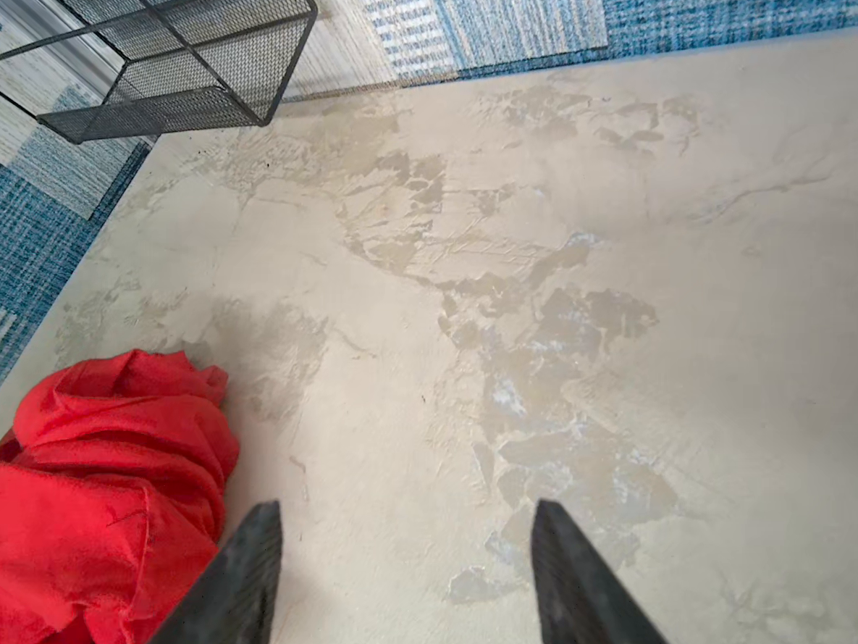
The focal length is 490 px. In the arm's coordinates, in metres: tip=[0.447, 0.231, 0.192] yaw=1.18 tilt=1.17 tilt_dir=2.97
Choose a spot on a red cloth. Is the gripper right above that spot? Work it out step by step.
Red cloth: pixel (63, 532)
Spot straight below the gripper: (577, 599)
Offset right in the image ≈ -0.254 m
Offset up in the image ≈ 0.033 m
Image right, in the arm's axes = (cos(yaw), sin(yaw)) = (cos(1.18), sin(1.18)) = (0.381, 0.925)
Image up, in the arm's axes = (-sin(yaw), cos(yaw)) = (-0.925, 0.381)
Move = offset right · image right + offset up · image up = -0.254 · (0.381, 0.925) + 0.033 · (-0.925, 0.381) = (-0.127, -0.222) m
Goal = tip + move = (0.447, 0.231) + (-0.127, -0.222) = (0.320, 0.009) m
Distance to move = √((-0.127)² + (-0.222)²) = 0.256 m
Lined up (within 0.02 m)? 0.256 ≥ 0.02, so no
